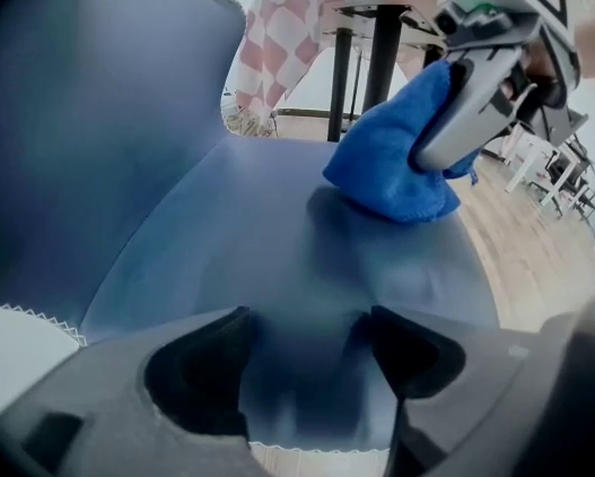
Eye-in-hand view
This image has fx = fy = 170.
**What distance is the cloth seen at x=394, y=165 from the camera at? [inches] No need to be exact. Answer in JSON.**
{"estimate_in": 4}

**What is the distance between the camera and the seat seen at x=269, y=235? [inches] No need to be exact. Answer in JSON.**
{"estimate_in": 6}

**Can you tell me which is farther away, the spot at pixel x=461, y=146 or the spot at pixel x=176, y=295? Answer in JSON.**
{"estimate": "spot at pixel x=176, y=295"}

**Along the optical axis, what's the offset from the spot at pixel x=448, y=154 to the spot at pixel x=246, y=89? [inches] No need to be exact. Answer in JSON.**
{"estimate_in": 12}

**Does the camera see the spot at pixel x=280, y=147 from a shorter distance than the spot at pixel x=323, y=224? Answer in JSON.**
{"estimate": false}

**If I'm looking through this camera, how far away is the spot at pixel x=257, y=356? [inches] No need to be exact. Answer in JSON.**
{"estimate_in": 4}

